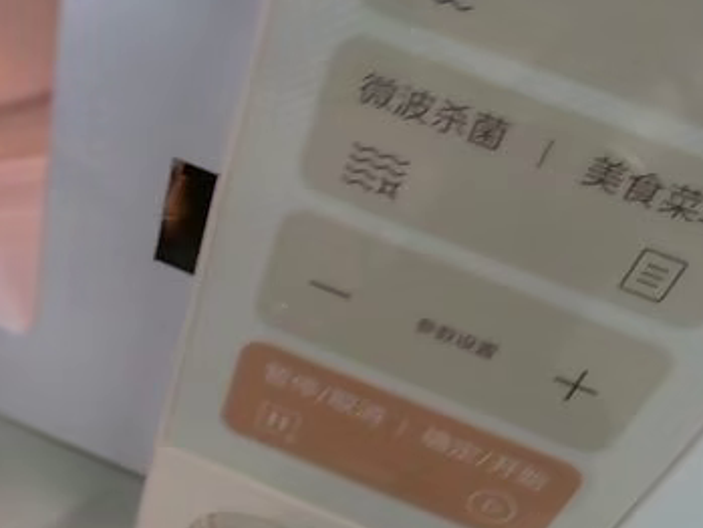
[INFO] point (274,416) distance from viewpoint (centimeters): 13.8
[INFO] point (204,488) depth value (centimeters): 15.4
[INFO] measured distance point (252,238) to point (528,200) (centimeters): 4.0
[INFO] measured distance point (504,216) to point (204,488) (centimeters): 8.4
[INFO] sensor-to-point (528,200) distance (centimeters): 10.7
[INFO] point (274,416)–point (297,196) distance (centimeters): 4.4
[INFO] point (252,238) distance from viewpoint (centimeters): 12.0
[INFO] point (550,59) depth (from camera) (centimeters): 9.7
